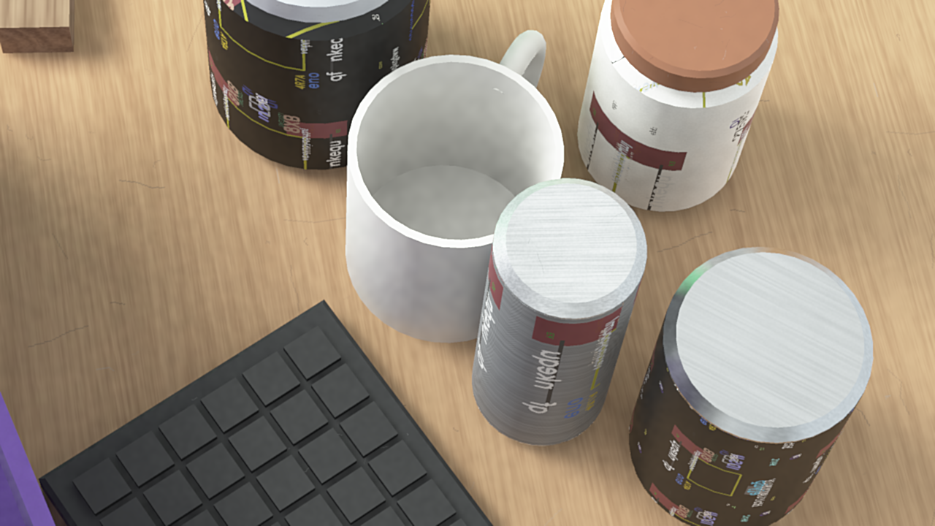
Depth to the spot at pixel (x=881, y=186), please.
0.979 meters.

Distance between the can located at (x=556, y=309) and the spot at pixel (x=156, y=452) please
0.182 meters.

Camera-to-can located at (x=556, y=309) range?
0.804 meters.

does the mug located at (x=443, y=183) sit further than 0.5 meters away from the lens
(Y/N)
Y.

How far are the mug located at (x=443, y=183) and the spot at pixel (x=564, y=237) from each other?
0.159 meters.

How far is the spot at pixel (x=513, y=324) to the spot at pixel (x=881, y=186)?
0.222 meters.

